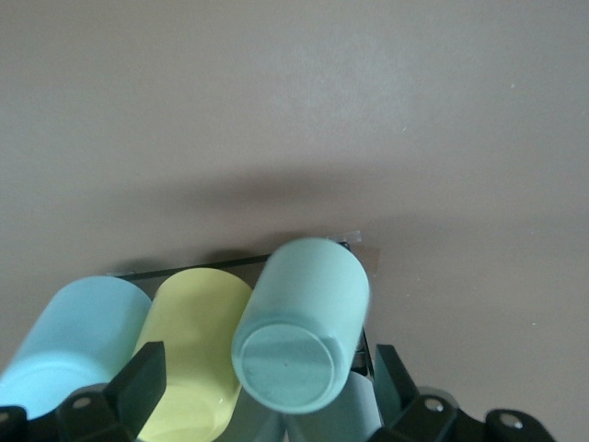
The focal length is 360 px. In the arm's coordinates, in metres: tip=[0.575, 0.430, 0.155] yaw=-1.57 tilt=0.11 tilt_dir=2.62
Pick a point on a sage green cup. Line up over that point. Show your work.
Sage green cup: pixel (304, 323)
Where the gripper would land: (275, 340)
Error right in the picture ~ 0.014 m
Error up in the picture ~ 0.009 m
Picture right, in the arm's axes = (cos(yaw), sin(yaw)) = (cos(-1.57), sin(-1.57)) = (0.001, -1.000)
Picture up, in the arm's axes = (-sin(yaw), cos(yaw)) = (1.000, 0.001)
Move = error right * picture right + error up * picture up = 0.014 * (0.001, -1.000) + 0.009 * (1.000, 0.001) = (0.009, -0.014) m
Target = tip + move = (0.575, 0.430) + (0.009, -0.014) = (0.584, 0.416) m
Length of the move = sqrt(0.009**2 + (-0.014)**2) = 0.017 m
Lined up to begin with (within 0.02 m)? 0.017 < 0.02, so yes
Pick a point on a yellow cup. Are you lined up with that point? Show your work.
Yellow cup: pixel (193, 349)
Where the gripper would land: (275, 340)
Error right in the picture ~ -0.044 m
Error up in the picture ~ -0.010 m
Picture right, in the arm's axes = (cos(yaw), sin(yaw)) = (cos(-1.57), sin(-1.57)) = (0.001, -1.000)
Picture up, in the arm's axes = (-sin(yaw), cos(yaw)) = (1.000, 0.001)
Move = error right * picture right + error up * picture up = -0.044 * (0.001, -1.000) + (-0.010) * (1.000, 0.001) = (-0.010, 0.044) m
Target = tip + move = (0.575, 0.430) + (-0.010, 0.044) = (0.565, 0.474) m
Length of the move = sqrt((-0.010)**2 + 0.044**2) = 0.045 m
Lined up (within 0.02 m)? 0.045 >= 0.02, so no
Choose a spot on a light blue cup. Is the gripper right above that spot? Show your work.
Light blue cup: pixel (74, 331)
Where the gripper would land: (275, 340)
Error right in the picture ~ -0.111 m
Error up in the picture ~ -0.004 m
Picture right, in the arm's axes = (cos(yaw), sin(yaw)) = (cos(-1.57), sin(-1.57)) = (0.001, -1.000)
Picture up, in the arm's axes = (-sin(yaw), cos(yaw)) = (1.000, 0.001)
Move = error right * picture right + error up * picture up = -0.111 * (0.001, -1.000) + (-0.004) * (1.000, 0.001) = (-0.004, 0.111) m
Target = tip + move = (0.575, 0.430) + (-0.004, 0.111) = (0.571, 0.541) m
Length of the move = sqrt((-0.004)**2 + 0.111**2) = 0.111 m
Lined up (within 0.02 m)? 0.111 >= 0.02, so no
